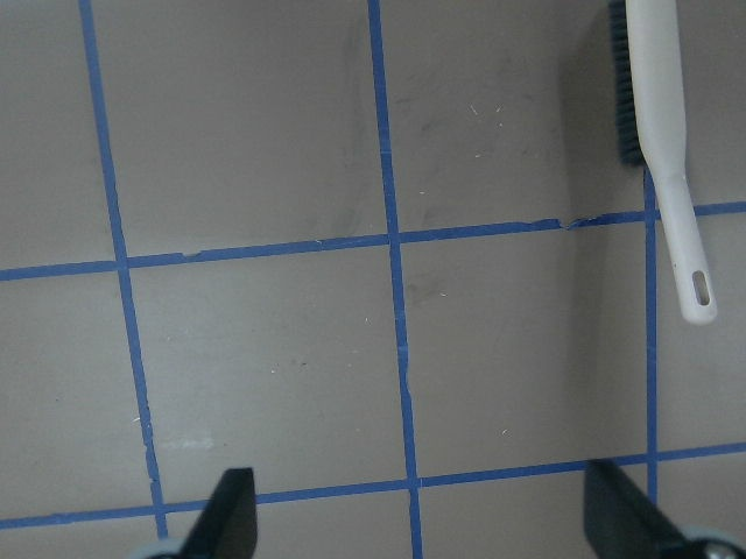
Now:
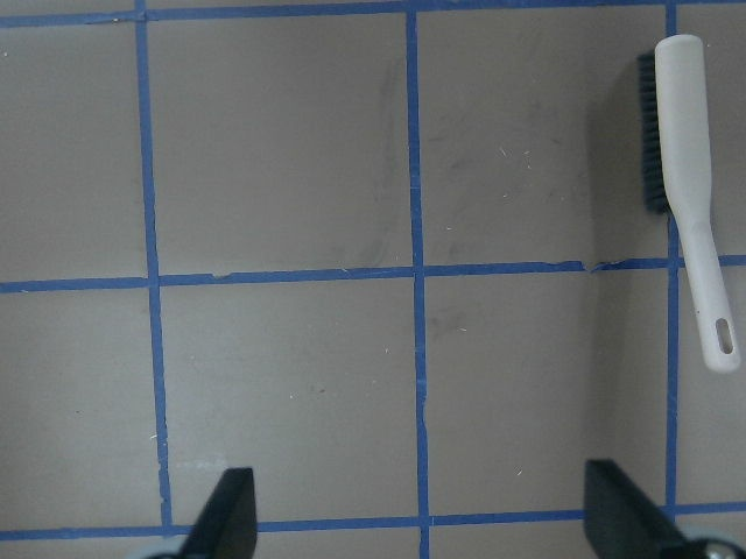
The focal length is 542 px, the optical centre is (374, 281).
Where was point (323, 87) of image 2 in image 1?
[283, 51]
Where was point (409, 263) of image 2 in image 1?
[384, 231]
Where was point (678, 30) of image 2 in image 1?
out of view
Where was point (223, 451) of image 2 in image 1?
[208, 429]
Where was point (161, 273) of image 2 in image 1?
[129, 255]
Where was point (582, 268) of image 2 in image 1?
[559, 226]
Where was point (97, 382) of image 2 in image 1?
[74, 369]
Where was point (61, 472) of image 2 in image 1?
[46, 460]
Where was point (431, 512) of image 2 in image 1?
[420, 475]
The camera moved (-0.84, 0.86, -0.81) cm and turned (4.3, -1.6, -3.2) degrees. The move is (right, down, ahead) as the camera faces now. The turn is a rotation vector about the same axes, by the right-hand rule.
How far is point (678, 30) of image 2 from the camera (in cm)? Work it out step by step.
Match in image 1: out of view, so can't triangulate
Estimated depth: about 48.5 cm
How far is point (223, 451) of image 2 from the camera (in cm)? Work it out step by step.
Match in image 1: (208, 429)
Lens distortion: small
Without the rotation = (208, 429) rotated by (-4.3, 1.6, 3.2) degrees = (212, 463)
Parallax in y = 463 - 451 = 12 px
Pixels from centre = 463 - 281 = 182 px
Depth = (focal length * move down - pixels from centre * move ahead) / parallax = (542 * 0.86 - 182 * (-0.81)) / 12 = (466.12 - (-147.42)) / 12 = 613.54 / 12 = 51.1 cm
